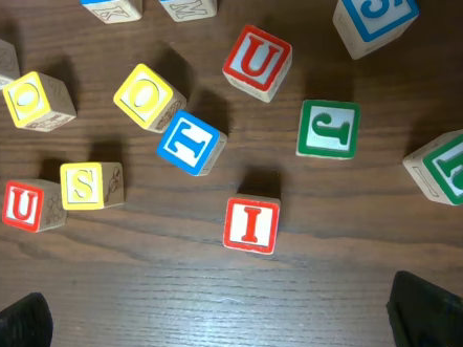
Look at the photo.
> With x increasing rightward in the image, would sorting the list [the block at (457, 168), the yellow-topped cube at (150, 100)] by ascending x leave it unchanged?
no
> If this image were mirrored top-to-bottom, would the block at (457, 168) then be to the right or left of the yellow-topped cube at (150, 100)?
right
> If the robot collected items in top-down order as shown in the photo, which of the yellow-topped cube at (150, 100) or the block at (457, 168) would be collected later?
the block
